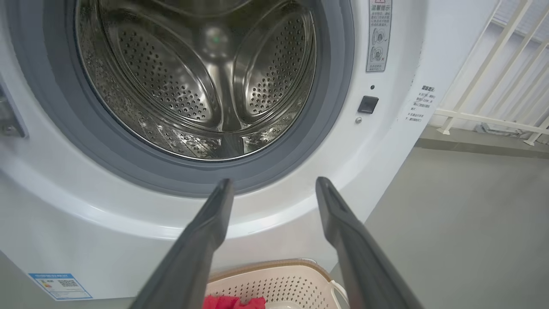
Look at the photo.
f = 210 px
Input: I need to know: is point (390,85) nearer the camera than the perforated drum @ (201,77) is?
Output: yes
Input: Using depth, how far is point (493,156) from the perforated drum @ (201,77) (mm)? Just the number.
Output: 1823
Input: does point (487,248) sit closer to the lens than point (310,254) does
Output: no
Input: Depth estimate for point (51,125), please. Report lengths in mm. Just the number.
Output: 196
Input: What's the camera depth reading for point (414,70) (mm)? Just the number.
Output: 221
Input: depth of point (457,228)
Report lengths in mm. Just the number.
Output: 734
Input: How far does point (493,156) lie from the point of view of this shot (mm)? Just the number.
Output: 1320
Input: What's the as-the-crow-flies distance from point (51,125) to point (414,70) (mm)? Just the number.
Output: 374
